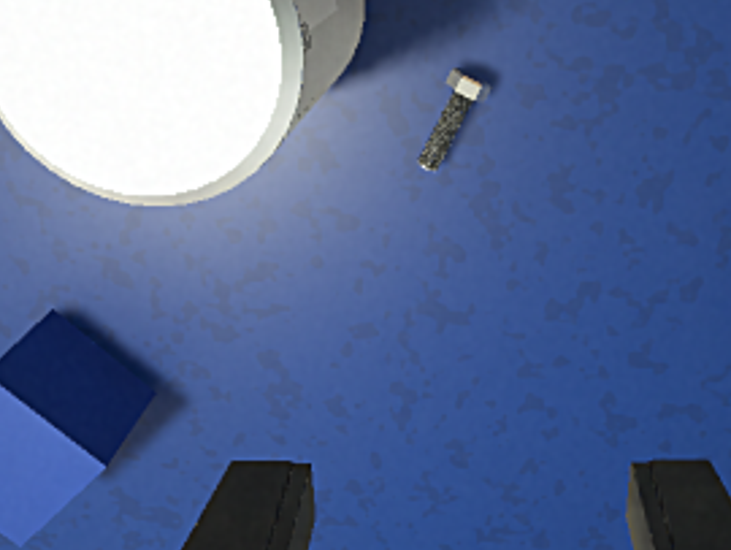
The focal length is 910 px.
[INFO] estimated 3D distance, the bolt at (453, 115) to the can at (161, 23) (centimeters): 12.3
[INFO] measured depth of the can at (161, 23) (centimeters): 20.2
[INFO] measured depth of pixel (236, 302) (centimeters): 35.1
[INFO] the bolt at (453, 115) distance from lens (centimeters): 30.2
